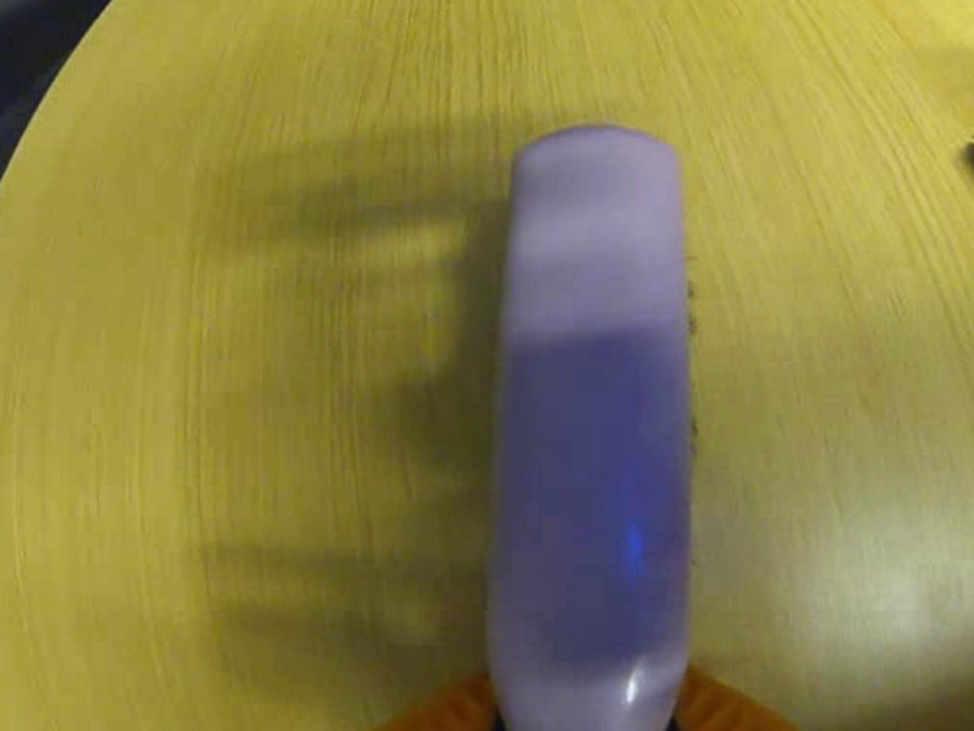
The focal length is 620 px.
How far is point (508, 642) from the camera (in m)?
0.107
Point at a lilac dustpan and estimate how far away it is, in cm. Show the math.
Location: (586, 564)
Edges: (490, 599), (685, 603)
Span in the image = sqrt((685 - 490)^2 + (603 - 599)^2) = 195 px
Actual span ≈ 3.7 cm
Distance = focal length * actual span / span in the image = 620 * 3.7 / 195 = 11.8 cm
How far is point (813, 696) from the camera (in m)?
0.146
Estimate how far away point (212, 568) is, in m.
0.173
